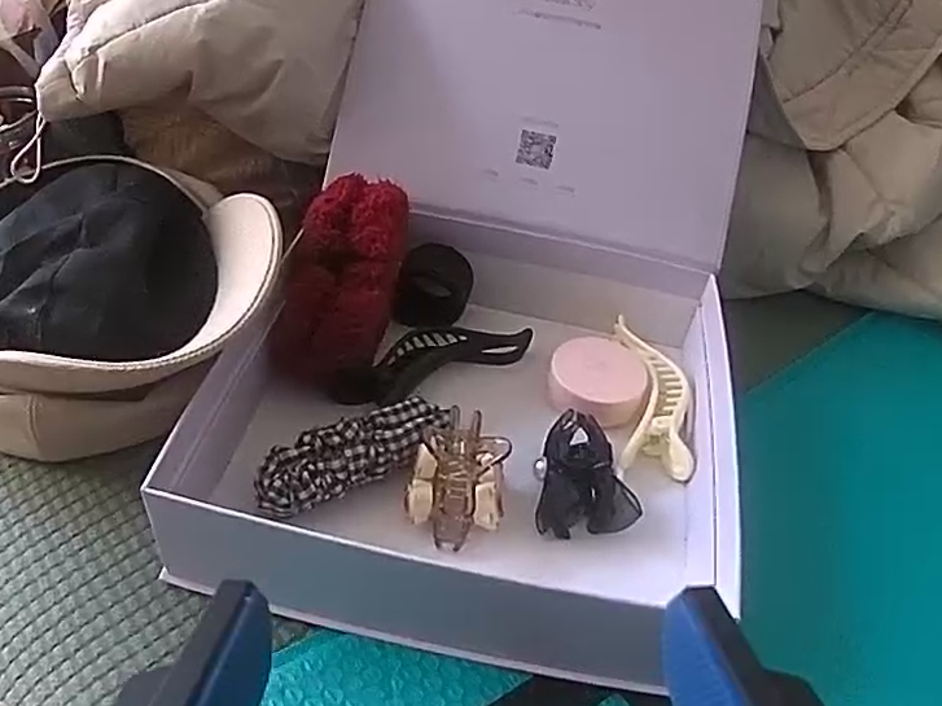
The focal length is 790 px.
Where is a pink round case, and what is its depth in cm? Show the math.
Location: (595, 380)
Endpoints: (550, 355), (648, 403)
Span in the image = √((648 − 550)² + (403 − 355)²) = 109 px
Actual span ≈ 5.6 cm
Distance = focal length × actual span / span in the image = 790 × 5.6 / 109 = 40.6 cm
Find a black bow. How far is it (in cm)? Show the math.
Location: (578, 483)
Endpoints: (588, 416), (588, 533)
Span in the image = 533 − 416 = 117 px
Actual span ≈ 5.5 cm
Distance = focal length × actual span / span in the image = 790 × 5.5 / 117 = 37.1 cm
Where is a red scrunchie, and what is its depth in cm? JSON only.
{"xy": [342, 270], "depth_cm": 38.4}
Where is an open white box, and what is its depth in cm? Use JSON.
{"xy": [368, 587], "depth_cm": 28.2}
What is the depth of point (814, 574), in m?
0.352
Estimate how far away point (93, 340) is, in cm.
33.4
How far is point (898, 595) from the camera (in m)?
0.347
